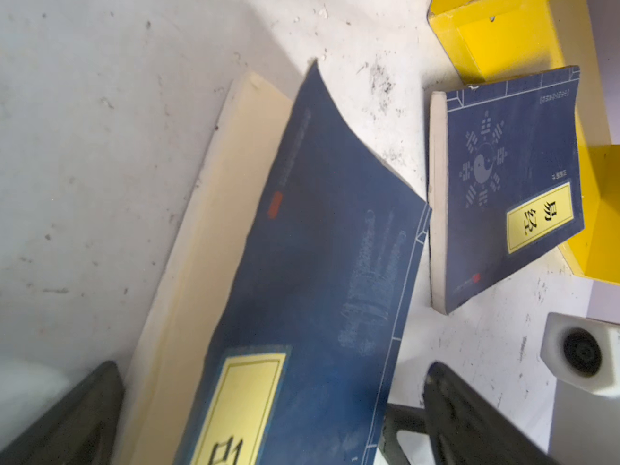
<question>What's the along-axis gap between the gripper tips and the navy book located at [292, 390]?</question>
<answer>The navy book located at [292, 390] lies ahead of the gripper tips, along the gripper axis, by 12mm.</answer>
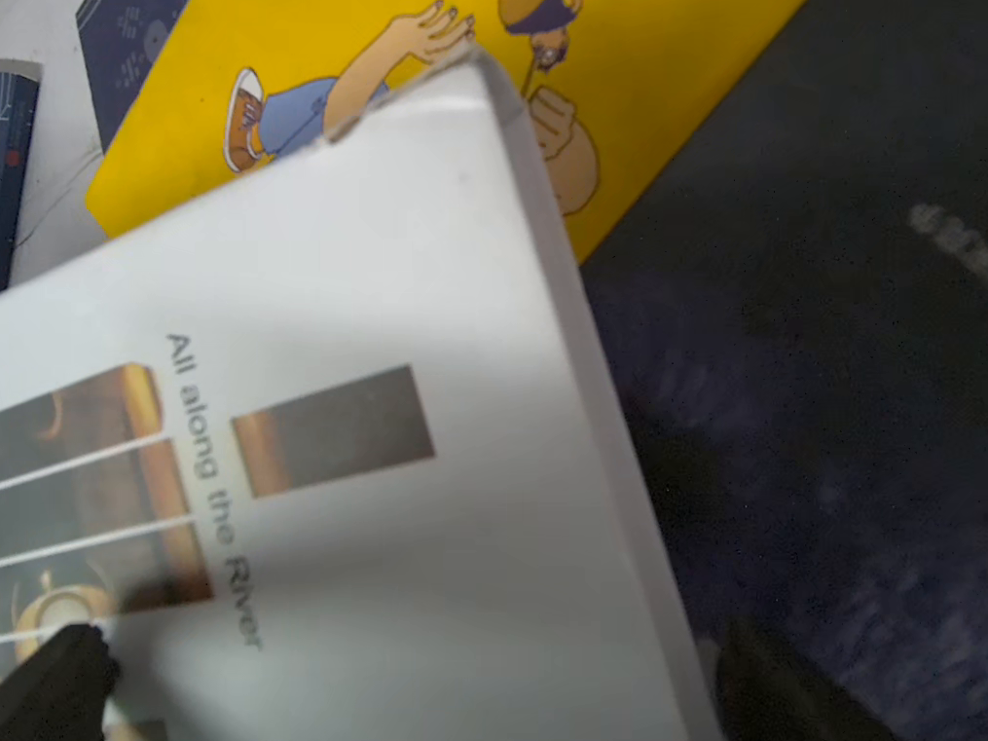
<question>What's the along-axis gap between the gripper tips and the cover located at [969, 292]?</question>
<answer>The cover located at [969, 292] lies ahead of the gripper tips, along the gripper axis, by 13mm.</answer>
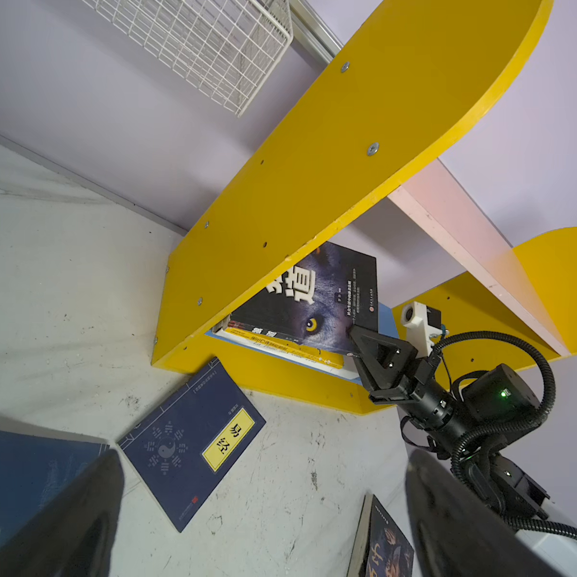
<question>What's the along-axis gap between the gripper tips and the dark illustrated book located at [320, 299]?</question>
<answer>The dark illustrated book located at [320, 299] lies ahead of the gripper tips, along the gripper axis, by 316mm.</answer>
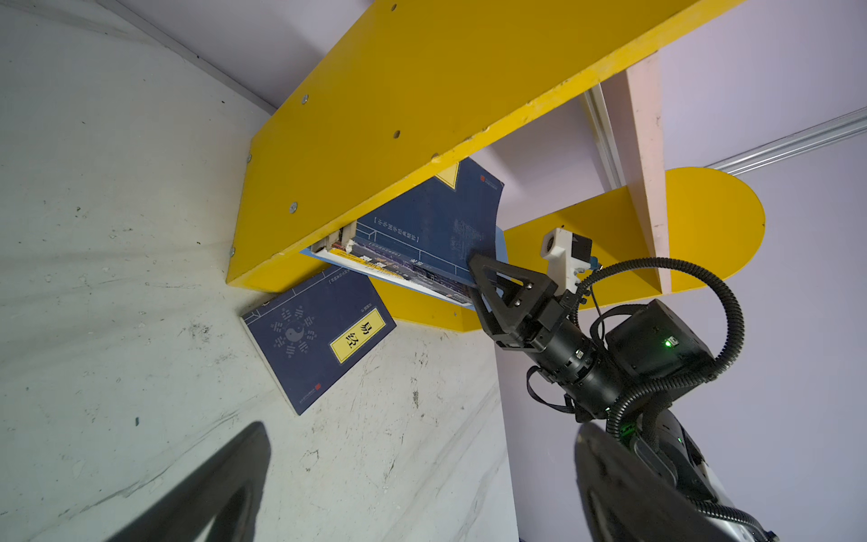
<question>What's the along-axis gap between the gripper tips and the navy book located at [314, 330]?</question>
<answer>The navy book located at [314, 330] lies ahead of the gripper tips, along the gripper axis, by 268mm.</answer>
